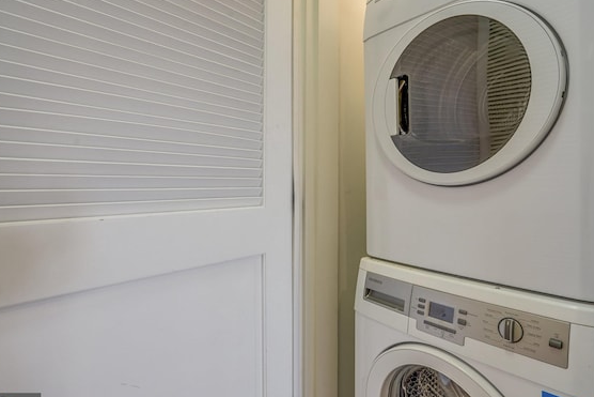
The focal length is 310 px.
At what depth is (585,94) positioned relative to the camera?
576 millimetres

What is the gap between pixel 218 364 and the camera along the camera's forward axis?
3.04 ft

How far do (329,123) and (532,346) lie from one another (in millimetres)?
841

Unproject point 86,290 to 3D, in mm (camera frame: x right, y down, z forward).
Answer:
(-447, 194, 681)

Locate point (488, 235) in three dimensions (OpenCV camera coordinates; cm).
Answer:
(46, 9, 72)

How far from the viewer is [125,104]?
72 centimetres

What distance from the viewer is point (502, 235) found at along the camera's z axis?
2.29 feet

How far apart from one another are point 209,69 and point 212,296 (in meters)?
0.65

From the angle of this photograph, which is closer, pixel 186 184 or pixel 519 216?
pixel 519 216

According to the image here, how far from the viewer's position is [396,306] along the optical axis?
2.86ft

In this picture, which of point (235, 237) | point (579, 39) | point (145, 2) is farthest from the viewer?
point (235, 237)

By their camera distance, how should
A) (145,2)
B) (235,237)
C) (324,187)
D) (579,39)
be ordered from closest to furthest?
(579,39) < (145,2) < (235,237) < (324,187)

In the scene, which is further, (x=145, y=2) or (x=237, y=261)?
(x=237, y=261)

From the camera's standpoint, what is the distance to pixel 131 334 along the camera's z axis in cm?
76

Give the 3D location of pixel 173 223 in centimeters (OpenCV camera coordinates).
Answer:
(-31, 6, 80)

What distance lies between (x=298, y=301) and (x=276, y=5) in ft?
3.34

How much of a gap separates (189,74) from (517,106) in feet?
2.65

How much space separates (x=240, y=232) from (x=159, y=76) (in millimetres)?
476

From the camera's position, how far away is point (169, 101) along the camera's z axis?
31.1 inches

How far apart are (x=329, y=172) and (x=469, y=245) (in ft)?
1.74

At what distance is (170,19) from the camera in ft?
2.57

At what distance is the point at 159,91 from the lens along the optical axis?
0.77 m

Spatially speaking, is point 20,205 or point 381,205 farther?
point 381,205
